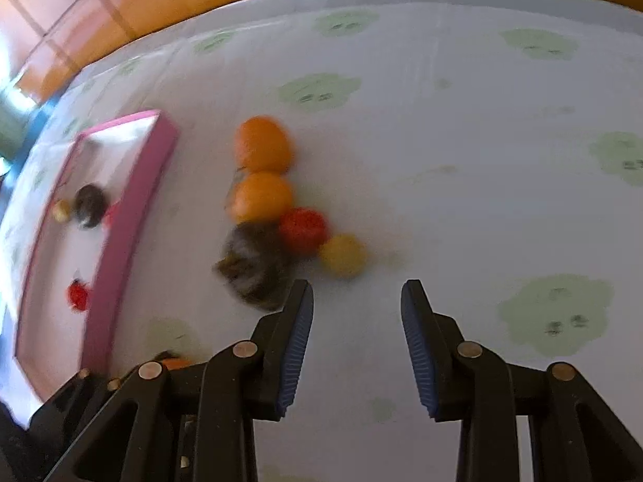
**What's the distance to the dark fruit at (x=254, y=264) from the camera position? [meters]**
roughly 0.153 meters

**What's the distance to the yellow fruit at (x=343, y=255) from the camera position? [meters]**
roughly 0.161 meters

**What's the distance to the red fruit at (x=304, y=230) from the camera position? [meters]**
roughly 0.170 meters

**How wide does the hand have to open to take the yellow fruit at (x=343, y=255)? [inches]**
roughly 1.0 inches

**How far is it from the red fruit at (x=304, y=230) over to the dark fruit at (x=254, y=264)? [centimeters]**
roughly 3.3 centimeters

